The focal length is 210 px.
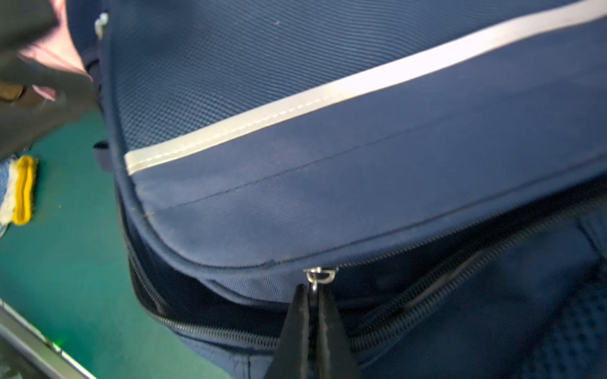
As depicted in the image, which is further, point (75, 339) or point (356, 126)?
point (75, 339)

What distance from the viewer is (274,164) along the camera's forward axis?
0.283 feet

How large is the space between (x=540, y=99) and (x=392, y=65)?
0.055 meters

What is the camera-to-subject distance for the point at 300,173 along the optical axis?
86 mm

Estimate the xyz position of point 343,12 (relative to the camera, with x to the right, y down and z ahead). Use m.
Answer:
(0.018, -0.071, 0.093)

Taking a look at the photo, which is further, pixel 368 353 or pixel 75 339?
pixel 75 339

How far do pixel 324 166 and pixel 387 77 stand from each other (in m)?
0.043

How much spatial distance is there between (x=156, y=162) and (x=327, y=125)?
0.235 ft

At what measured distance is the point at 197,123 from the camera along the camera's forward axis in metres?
0.089

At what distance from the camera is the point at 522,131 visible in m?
0.077

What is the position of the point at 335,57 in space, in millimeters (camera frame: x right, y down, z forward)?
(14, -50, 90)

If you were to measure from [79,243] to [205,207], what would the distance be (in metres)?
0.261

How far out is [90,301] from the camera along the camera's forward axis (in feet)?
0.734

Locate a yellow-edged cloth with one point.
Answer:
(23,190)

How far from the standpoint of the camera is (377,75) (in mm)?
87

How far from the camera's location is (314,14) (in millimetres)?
94

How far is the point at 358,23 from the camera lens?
0.299 feet

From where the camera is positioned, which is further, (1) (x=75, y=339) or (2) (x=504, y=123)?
(1) (x=75, y=339)
